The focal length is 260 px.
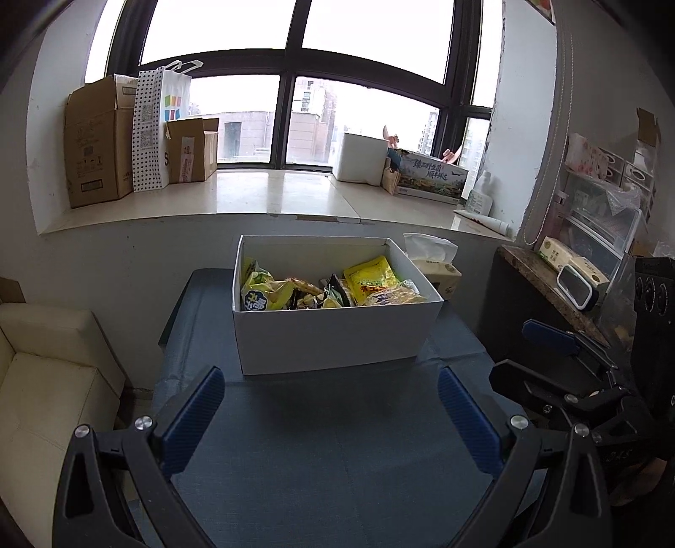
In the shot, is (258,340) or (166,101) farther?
(166,101)

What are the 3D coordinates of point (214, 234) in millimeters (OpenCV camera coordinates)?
(-253, -124, 504)

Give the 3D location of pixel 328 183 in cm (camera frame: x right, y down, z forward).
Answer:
(-1.5, -36.2, 81.0)

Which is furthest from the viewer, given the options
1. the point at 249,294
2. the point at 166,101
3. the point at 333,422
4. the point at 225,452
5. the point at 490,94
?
the point at 490,94

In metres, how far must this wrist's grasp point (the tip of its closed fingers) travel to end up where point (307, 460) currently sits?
0.209

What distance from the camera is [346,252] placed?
1.643 ft

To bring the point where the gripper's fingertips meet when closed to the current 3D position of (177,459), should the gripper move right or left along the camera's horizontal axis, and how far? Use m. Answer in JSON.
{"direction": "left", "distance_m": 0.053}

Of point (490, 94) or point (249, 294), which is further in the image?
point (490, 94)

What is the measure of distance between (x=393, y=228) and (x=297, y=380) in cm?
40.8

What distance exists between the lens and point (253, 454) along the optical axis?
25.2 cm

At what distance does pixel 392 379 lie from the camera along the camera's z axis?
1.231 ft

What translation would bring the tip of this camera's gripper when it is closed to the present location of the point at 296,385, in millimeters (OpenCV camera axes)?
(-51, 97, 214)

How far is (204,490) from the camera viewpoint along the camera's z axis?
0.197 metres

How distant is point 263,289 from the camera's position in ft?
1.205

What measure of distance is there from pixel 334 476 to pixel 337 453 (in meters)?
0.031

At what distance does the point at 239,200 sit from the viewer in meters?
0.561

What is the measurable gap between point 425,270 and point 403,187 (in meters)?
0.459

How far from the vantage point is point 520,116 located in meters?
0.547

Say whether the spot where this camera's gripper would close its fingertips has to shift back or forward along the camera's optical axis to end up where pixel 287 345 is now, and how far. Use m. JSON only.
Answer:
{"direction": "forward", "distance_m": 0.193}

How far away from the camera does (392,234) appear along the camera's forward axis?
0.595 metres

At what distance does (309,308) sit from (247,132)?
2.824 ft

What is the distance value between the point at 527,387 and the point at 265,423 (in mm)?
290

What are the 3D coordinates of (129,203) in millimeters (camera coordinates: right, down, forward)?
(-552, -240, 511)

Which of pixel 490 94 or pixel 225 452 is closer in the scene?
pixel 225 452

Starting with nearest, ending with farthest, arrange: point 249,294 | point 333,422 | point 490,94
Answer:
point 333,422, point 249,294, point 490,94

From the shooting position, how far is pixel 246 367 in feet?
1.092

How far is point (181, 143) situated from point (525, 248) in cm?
117.0
